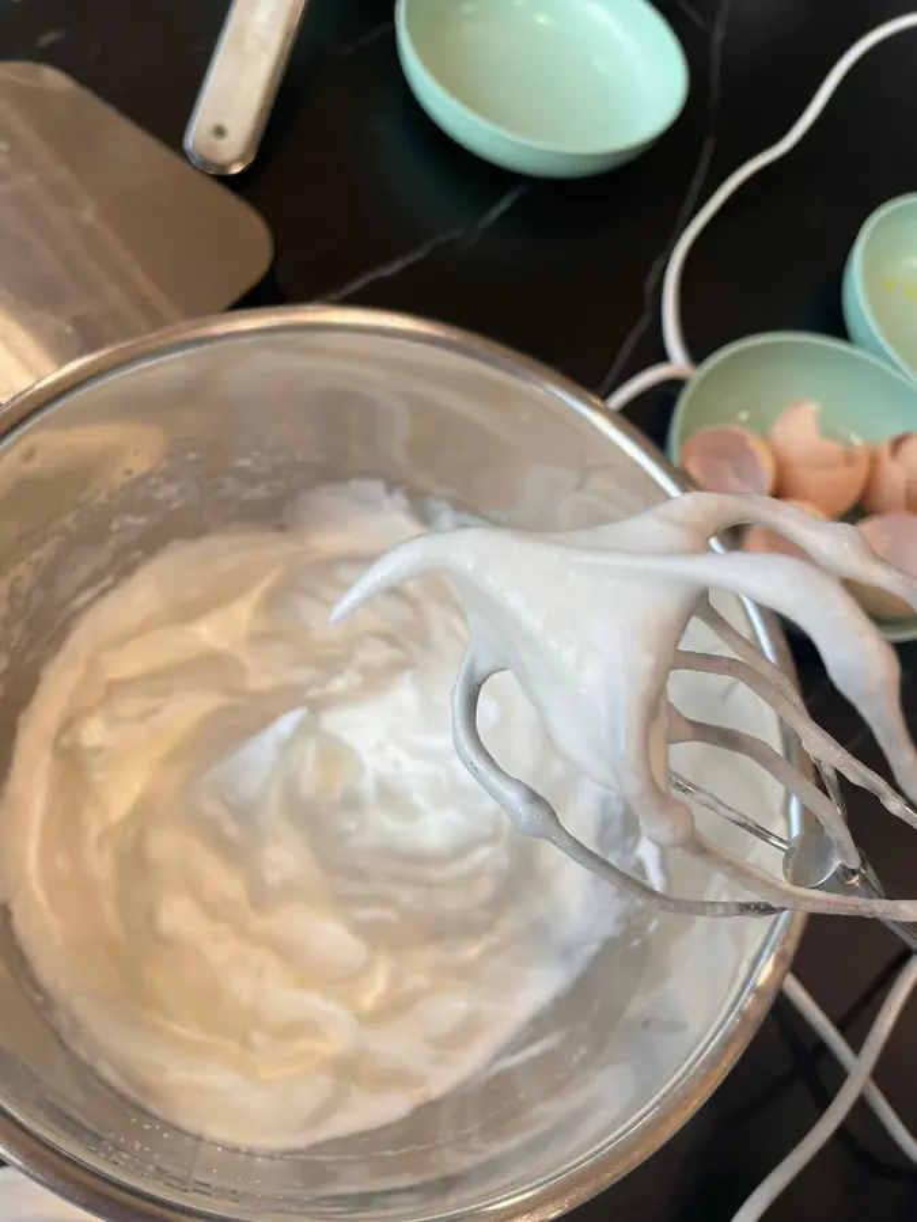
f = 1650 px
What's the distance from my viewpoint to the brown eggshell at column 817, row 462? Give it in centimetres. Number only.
61.1
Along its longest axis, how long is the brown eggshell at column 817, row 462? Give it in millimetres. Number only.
43
